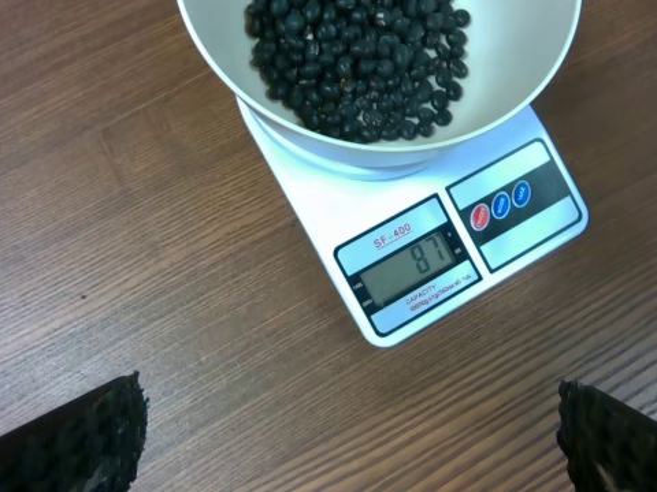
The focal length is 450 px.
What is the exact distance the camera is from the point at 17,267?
0.860 feet

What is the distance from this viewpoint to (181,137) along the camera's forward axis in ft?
0.90

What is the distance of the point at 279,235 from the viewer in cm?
26.5

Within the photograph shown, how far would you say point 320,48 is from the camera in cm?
22.3

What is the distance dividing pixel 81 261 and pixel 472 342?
230 mm

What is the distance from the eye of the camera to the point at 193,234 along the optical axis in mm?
265

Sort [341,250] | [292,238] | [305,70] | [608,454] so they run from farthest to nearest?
1. [292,238]
2. [341,250]
3. [305,70]
4. [608,454]

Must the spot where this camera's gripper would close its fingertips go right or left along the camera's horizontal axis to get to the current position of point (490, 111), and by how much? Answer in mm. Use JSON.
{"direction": "right", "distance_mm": 70}

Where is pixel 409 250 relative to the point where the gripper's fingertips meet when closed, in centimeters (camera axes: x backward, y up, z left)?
(-14.9, 3.1, -3.9)

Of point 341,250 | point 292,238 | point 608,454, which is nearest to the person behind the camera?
point 608,454

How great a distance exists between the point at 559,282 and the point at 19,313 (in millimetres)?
313

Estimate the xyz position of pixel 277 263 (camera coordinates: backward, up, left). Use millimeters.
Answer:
(-263, -10, 29)

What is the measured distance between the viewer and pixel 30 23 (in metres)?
0.28

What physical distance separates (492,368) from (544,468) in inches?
2.52

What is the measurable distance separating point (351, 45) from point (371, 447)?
21.5 cm

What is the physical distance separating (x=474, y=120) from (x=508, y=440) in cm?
18.1

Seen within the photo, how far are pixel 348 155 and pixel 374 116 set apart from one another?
2.17 inches

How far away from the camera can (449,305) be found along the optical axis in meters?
0.24

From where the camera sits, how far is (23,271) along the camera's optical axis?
26.2 cm

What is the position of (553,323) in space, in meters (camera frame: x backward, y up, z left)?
(-0.258, -0.047, -0.137)

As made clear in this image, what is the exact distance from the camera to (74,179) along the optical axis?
270 mm

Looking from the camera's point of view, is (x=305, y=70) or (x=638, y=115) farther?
(x=638, y=115)

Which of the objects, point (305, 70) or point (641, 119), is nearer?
point (305, 70)

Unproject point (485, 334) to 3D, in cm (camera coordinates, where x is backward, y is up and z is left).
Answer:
(-25.7, -5.2, -9.3)

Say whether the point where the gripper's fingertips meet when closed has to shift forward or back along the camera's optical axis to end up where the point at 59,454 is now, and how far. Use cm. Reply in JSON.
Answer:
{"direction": "back", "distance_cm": 2.2}

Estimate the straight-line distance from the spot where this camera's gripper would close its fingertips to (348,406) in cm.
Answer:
16.6
